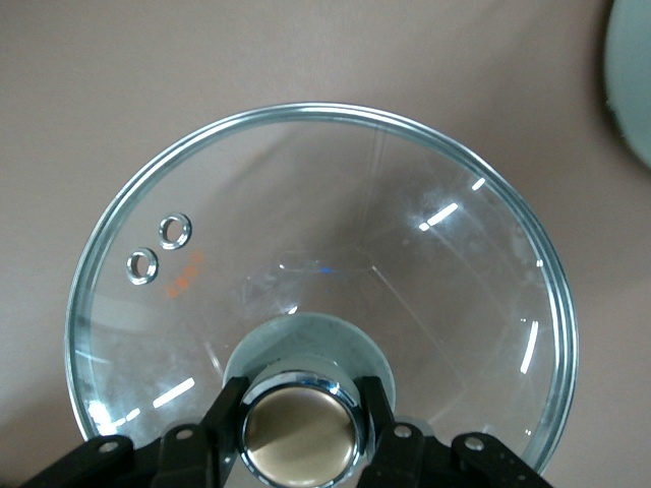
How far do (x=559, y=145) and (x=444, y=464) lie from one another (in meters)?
0.302

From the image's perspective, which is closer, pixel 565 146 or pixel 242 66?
pixel 242 66

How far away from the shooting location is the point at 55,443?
0.412m

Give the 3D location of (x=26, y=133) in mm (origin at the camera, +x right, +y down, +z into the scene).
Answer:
(-242, -92, 313)

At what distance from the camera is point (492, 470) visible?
0.096 m

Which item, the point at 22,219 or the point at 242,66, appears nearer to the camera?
the point at 242,66

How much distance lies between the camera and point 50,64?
0.298 metres

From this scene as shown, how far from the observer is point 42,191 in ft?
1.076

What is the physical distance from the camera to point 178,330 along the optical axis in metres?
0.222

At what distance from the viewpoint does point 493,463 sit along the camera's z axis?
0.098m

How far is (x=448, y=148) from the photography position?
16.9cm

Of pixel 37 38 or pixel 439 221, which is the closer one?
pixel 439 221

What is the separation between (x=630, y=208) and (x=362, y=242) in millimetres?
239

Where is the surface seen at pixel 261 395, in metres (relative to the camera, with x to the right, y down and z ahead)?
(-0.022, 0.050, 0.132)

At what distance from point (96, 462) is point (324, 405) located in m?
0.066

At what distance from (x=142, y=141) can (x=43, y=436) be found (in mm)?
333

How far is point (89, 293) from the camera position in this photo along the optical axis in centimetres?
18.7

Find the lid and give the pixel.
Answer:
(326,224)
